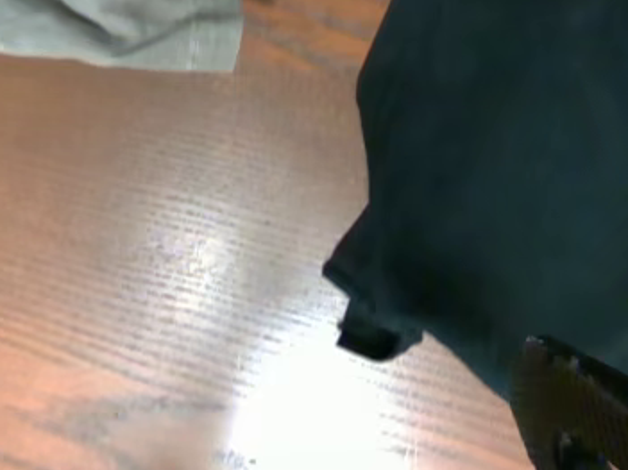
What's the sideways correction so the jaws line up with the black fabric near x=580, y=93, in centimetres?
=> Around 15 cm right.
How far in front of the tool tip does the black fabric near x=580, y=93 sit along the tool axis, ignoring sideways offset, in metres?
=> Looks like 0.17 m.
